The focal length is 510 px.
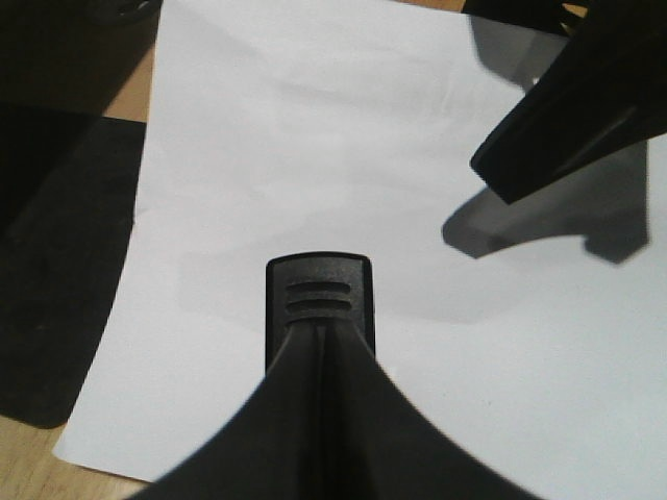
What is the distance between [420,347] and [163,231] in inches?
5.84

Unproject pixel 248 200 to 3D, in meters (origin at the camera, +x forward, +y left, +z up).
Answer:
(0.284, 0.040, 0.017)

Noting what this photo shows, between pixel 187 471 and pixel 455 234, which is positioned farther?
pixel 455 234

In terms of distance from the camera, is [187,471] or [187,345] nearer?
[187,471]

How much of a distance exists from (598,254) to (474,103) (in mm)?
115

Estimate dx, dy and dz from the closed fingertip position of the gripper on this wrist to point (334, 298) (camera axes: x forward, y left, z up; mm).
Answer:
(17, -3, 12)

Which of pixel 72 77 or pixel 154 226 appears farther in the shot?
pixel 72 77

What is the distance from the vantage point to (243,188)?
28.9 cm

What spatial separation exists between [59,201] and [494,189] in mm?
242

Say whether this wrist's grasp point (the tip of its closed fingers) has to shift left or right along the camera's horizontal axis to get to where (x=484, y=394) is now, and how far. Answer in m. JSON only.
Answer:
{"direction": "right", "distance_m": 0.065}

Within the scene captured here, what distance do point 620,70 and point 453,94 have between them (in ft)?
0.48

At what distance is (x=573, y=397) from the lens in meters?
0.20

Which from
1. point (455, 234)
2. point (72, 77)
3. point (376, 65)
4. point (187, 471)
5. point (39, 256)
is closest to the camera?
point (187, 471)

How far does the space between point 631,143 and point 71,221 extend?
0.896 ft

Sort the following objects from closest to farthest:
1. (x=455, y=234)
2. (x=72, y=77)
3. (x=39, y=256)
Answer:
1. (x=455, y=234)
2. (x=39, y=256)
3. (x=72, y=77)

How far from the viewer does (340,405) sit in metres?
0.08

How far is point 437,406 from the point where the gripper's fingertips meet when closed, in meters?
0.11

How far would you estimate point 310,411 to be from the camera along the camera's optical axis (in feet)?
0.26

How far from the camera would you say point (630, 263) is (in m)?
0.23

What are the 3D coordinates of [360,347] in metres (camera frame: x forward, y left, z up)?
(0.100, -0.007, -0.023)

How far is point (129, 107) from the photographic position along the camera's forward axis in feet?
1.18

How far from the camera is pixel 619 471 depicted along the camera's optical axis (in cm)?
18.7

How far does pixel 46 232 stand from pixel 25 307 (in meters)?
0.05

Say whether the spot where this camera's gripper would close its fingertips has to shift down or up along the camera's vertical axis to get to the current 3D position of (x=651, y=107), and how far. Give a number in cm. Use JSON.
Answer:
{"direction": "up", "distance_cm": 7.1}

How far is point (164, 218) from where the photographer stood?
0.930ft

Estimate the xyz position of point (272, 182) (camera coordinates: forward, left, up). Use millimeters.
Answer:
(290, 28, 27)

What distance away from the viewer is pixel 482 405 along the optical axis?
0.21m
